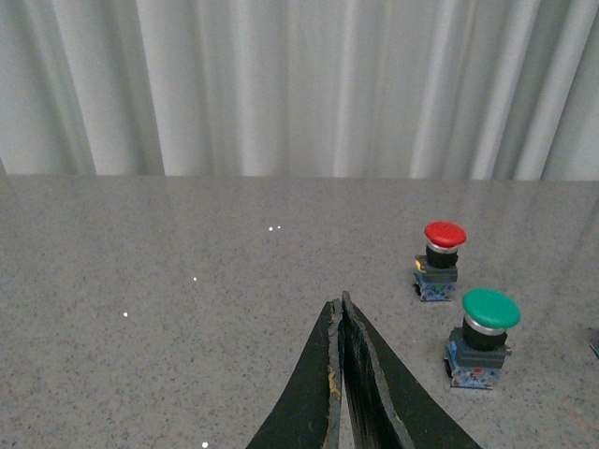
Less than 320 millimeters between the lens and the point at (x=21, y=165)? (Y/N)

N.

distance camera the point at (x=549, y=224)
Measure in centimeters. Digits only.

52.6

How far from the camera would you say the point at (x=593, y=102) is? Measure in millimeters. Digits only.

598

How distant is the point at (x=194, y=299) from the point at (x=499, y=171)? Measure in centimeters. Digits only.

58.6

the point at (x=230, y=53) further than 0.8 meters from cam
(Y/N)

N.

